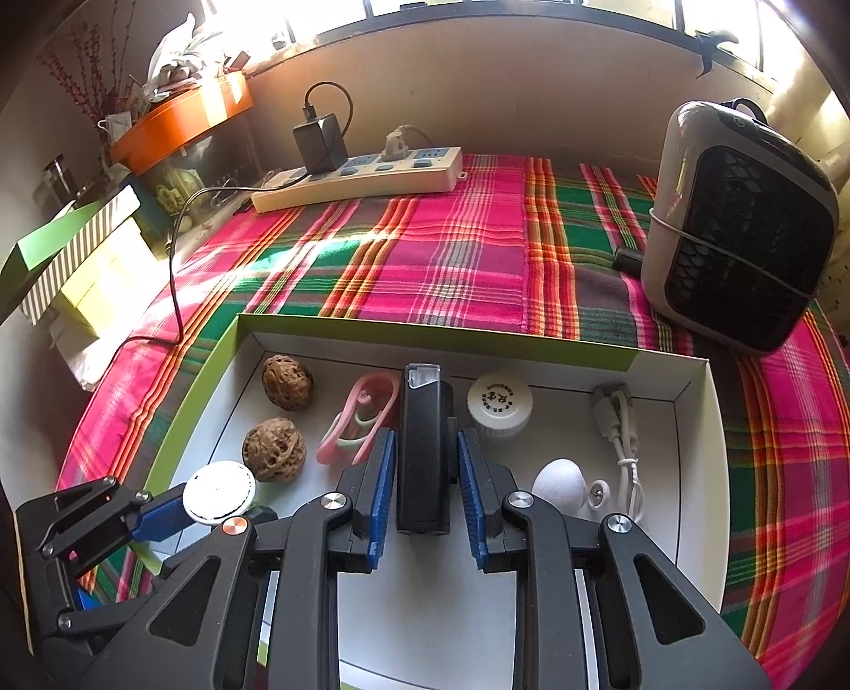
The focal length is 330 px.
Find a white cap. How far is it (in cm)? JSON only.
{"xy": [219, 492], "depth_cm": 10.5}
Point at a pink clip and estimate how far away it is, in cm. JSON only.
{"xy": [362, 420], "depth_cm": 13.7}
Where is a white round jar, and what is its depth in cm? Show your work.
Position in the image: (500, 404)
Edges: (476, 379), (524, 427)
Apparent size = √((524 − 476)² + (427 − 379)²) = 68 px
True size ≈ 2.8 cm
Distance = focal length × true size / apparent size = 330 × 2.8 / 68 = 13.6 cm
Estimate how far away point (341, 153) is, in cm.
32.0
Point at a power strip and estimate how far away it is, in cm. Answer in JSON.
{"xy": [362, 178], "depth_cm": 29.2}
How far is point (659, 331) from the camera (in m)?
0.154
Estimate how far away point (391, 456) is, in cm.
10.4
